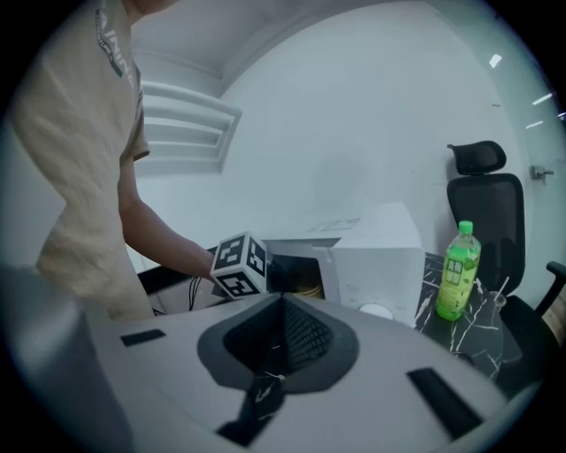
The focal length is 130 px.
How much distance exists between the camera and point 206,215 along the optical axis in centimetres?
117.2

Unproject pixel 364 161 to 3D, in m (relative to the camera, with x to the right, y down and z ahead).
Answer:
(0.442, -0.357, 0.626)

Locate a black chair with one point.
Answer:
[482,208]

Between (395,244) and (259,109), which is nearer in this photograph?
(395,244)

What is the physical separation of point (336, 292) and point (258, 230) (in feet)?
3.500

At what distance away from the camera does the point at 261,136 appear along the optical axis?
3.071 ft

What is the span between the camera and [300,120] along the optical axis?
2.445ft

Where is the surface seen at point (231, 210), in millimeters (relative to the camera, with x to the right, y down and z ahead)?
(-561, -172, 1352)

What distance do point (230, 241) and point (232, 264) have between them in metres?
0.050

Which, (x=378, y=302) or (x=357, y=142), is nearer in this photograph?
(x=378, y=302)

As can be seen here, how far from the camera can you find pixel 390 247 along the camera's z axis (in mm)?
93

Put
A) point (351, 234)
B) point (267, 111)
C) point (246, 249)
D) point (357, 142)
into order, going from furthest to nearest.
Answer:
point (267, 111), point (357, 142), point (246, 249), point (351, 234)

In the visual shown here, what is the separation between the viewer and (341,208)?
75.9cm

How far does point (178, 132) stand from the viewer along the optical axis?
0.886m

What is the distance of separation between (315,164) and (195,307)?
902 mm

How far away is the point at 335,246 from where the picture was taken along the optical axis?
0.130 metres

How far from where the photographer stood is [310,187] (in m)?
0.832

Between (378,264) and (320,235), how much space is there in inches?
3.53
